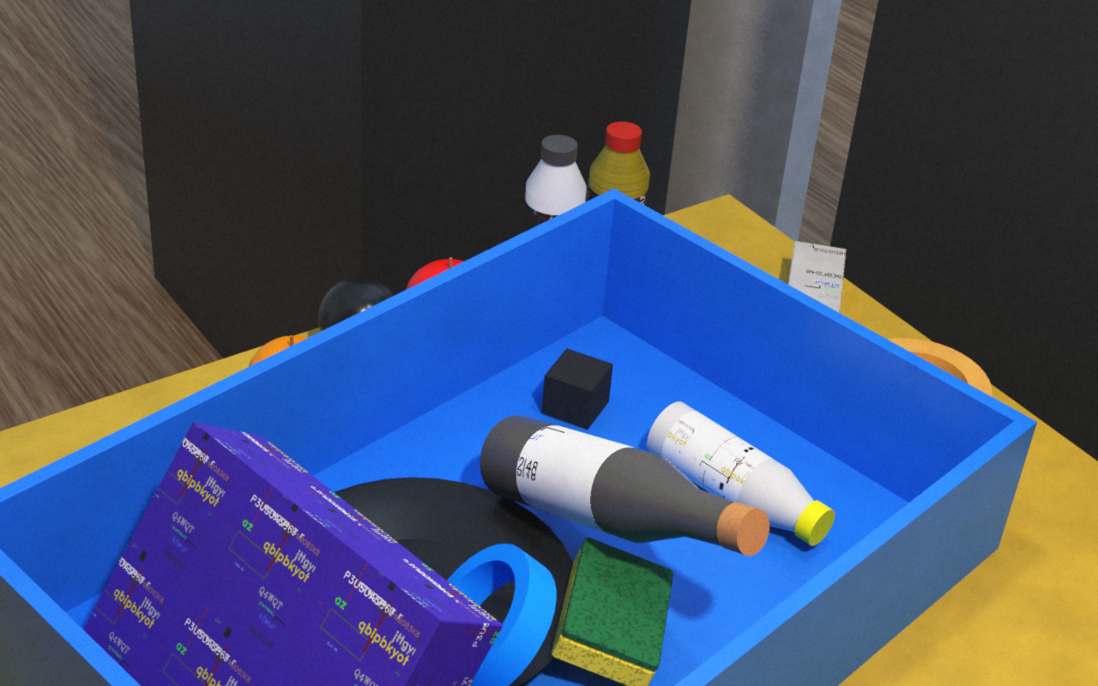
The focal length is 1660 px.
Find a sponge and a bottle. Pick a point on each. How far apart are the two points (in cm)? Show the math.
Sponge: at (614, 614), depth: about 107.6 cm
Bottle: at (737, 472), depth: about 120.4 cm
Offset in the image plane: about 12.5 cm
Depth offset = 120.4 - 107.6 = 12.8 cm
Straight-line distance = sqrt(offset in the image plane^2 + depth offset^2) = sqrt(12.5^2 + 12.8^2) = 17.9 cm
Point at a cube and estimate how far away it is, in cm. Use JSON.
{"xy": [576, 388], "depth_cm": 127.7}
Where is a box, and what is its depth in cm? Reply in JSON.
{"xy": [276, 584], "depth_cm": 95.0}
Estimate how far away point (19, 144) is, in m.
3.316
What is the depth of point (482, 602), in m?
1.133
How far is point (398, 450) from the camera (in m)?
1.261
